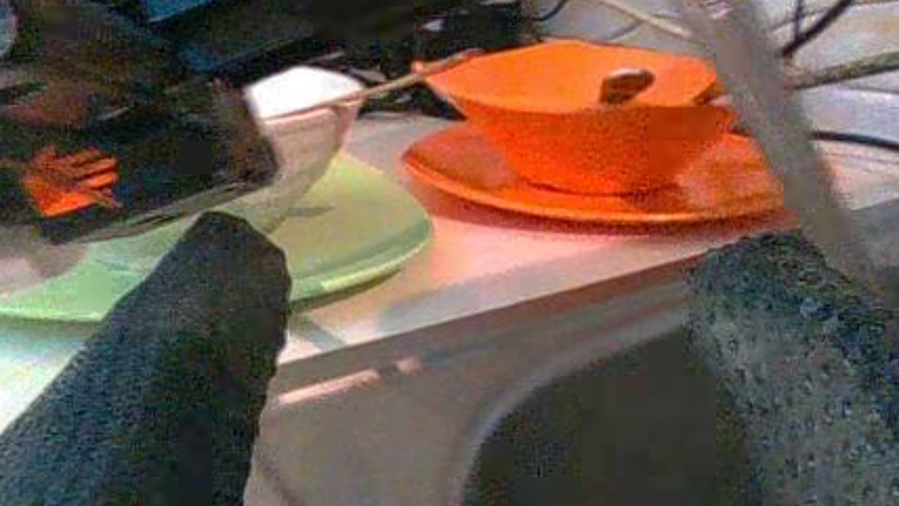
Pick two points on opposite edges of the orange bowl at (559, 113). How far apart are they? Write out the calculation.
Actual span ~ 13.4 cm
Edge pixels: (447, 99), (720, 135)
Span in pixels = sqrt((720 - 447)**2 + (135 - 99)**2) = 275 px
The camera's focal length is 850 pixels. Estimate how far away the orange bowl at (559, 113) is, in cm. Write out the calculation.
Depth = focal length * actual span / span in pixels = 850 * 13.4 / 275 = 41.4 cm
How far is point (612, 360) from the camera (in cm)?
29.4
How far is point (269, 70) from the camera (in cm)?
12.9
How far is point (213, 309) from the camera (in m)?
0.084
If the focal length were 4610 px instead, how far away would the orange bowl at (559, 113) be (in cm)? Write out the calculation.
Depth = focal length * actual span / span in pixels = 4610 * 13.4 / 275 = 224.6 cm
